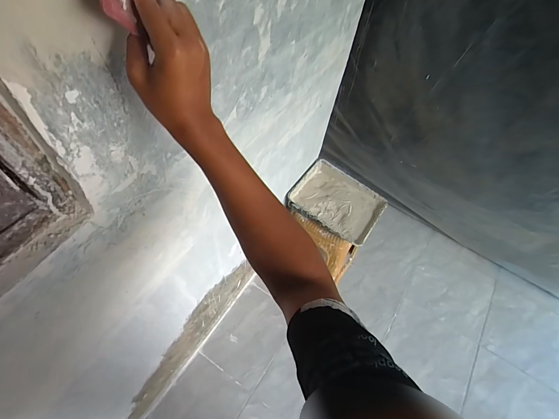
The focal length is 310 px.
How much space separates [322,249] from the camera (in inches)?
51.64

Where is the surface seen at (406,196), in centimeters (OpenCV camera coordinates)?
(66.6, -7.1, 163.1)

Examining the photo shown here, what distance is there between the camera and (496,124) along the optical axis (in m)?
1.039

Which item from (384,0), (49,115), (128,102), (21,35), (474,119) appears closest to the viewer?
(21,35)

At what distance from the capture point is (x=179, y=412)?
4.018 feet

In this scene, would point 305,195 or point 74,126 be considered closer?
point 74,126

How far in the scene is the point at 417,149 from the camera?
129.8cm

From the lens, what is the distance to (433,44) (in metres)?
0.928

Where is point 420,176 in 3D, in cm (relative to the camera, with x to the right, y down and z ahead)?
(65.5, -15.6, 143.8)

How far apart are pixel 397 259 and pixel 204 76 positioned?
5.367 feet

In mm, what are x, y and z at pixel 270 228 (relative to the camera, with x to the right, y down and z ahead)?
(-10, 22, 348)

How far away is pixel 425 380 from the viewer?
1.334 metres

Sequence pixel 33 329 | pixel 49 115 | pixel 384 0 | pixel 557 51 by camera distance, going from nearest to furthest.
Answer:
pixel 49 115 < pixel 33 329 < pixel 557 51 < pixel 384 0

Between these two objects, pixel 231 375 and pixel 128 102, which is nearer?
pixel 128 102

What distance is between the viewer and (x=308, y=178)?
1.345m

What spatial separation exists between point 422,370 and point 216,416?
0.895 meters

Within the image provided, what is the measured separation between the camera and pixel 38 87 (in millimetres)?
277

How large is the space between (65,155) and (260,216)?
22.8cm

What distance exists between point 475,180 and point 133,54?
1.397 metres

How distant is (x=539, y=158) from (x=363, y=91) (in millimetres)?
644

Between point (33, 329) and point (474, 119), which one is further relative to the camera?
point (474, 119)

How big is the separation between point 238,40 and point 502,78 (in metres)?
0.845

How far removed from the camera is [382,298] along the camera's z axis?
1.538m
